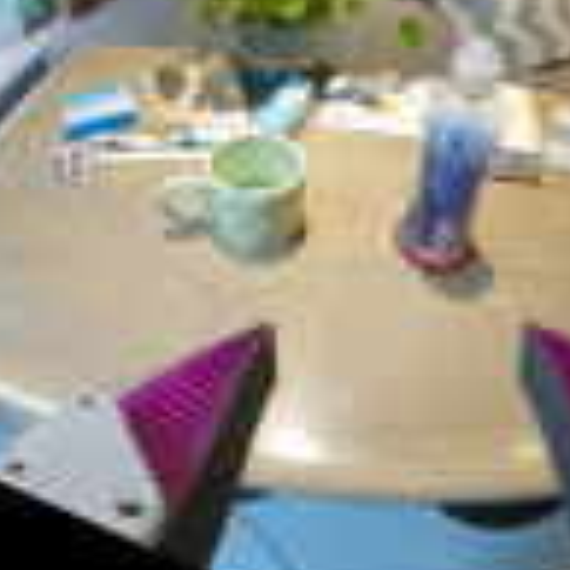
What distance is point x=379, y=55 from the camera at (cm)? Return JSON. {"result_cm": 120.0}
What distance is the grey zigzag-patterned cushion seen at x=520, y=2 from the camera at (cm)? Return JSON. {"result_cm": 115.7}
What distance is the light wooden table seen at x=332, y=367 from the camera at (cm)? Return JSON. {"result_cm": 45.2}
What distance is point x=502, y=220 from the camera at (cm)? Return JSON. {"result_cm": 55.5}
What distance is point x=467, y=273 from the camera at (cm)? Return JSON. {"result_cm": 51.1}
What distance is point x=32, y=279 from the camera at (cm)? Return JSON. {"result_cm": 50.5}
